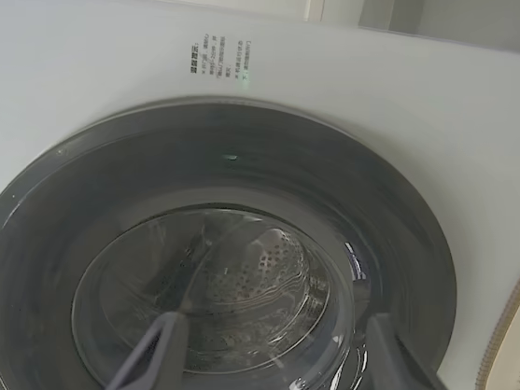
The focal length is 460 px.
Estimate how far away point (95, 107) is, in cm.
36.3
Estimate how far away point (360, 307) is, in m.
0.458
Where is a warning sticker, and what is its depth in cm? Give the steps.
Position in the image: (221, 55)
Opposite edges: (191, 50), (249, 63)
Apparent size = √((249 - 191)² + (63 - 50)²) = 59 px
Actual size ≈ 4.6 cm
Distance from the camera = focal length · actual size / apparent size = 460 · 4.6 / 59 = 35.9 cm
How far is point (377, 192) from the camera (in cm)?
37.5
